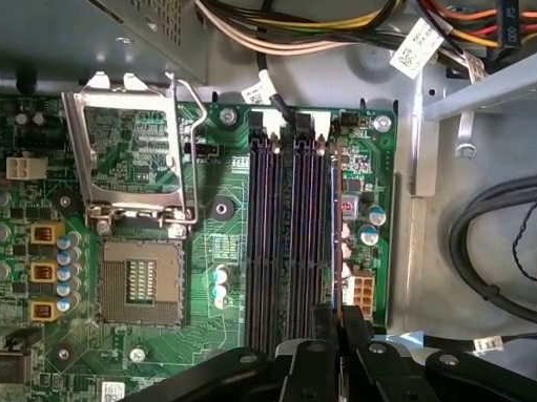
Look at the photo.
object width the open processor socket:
4.0 centimetres
